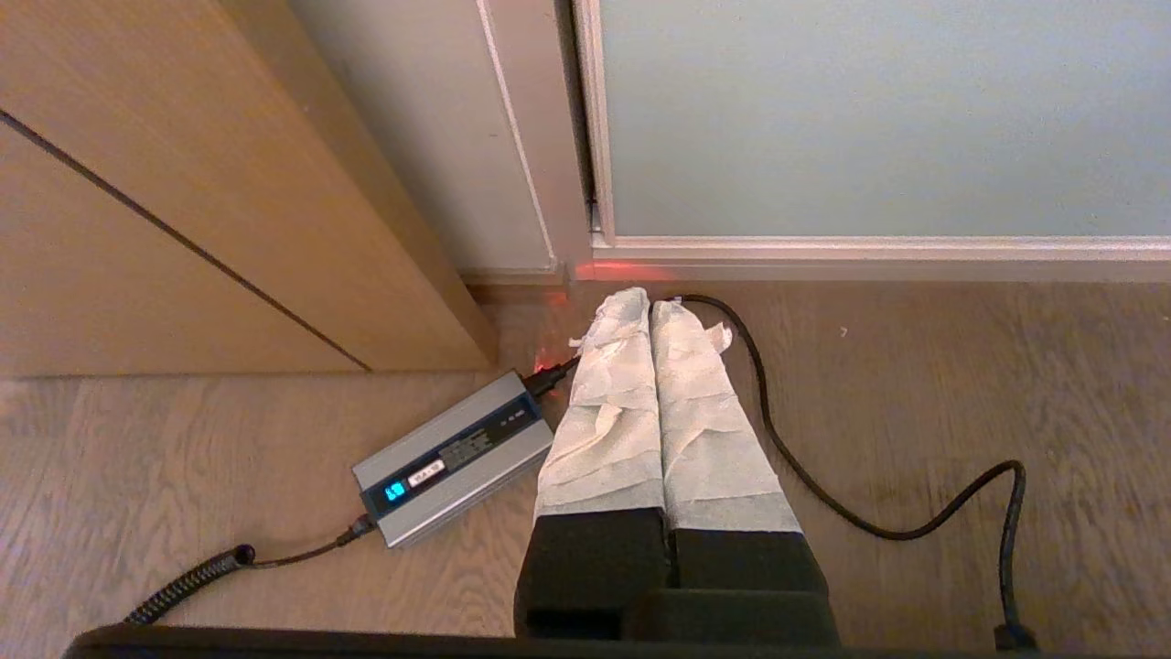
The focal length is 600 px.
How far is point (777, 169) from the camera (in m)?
0.59
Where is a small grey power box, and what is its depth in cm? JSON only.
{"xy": [424, 479], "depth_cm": 66.6}
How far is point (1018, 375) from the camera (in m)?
0.71
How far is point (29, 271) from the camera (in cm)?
50.3
